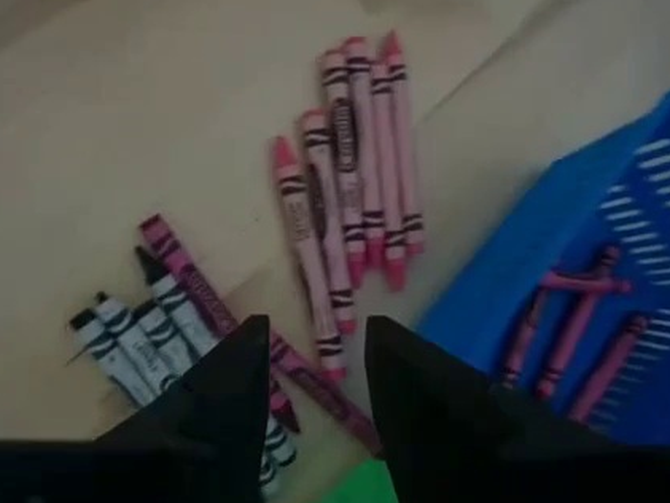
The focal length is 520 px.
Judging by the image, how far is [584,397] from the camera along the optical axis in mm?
239

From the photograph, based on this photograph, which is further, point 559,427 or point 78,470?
point 559,427

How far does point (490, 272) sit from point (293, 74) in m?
0.105

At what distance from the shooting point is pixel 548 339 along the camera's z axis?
0.785 ft

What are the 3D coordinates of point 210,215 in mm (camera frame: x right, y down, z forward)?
(-45, -13, 180)

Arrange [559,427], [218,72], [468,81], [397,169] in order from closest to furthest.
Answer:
[559,427] → [218,72] → [397,169] → [468,81]

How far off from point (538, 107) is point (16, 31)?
0.219 metres

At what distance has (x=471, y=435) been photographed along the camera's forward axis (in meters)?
0.064

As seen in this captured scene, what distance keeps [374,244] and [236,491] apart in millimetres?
147

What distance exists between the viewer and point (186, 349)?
0.560ft

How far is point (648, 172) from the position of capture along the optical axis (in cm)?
22.7

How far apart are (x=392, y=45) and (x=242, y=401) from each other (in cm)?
18.4

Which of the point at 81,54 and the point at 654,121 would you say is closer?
the point at 81,54

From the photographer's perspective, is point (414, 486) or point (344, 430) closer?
point (414, 486)

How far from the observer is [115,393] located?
0.535 ft

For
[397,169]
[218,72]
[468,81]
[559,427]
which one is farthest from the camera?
[468,81]

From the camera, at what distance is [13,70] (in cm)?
15.5

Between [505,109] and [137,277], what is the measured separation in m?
0.177

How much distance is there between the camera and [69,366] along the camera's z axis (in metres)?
0.157

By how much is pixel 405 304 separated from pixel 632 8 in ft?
0.673

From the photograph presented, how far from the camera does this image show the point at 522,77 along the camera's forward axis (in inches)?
9.78

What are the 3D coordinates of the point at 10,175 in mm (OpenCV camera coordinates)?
(-104, -24, 153)

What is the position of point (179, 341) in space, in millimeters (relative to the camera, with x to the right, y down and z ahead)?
(-53, 30, 168)
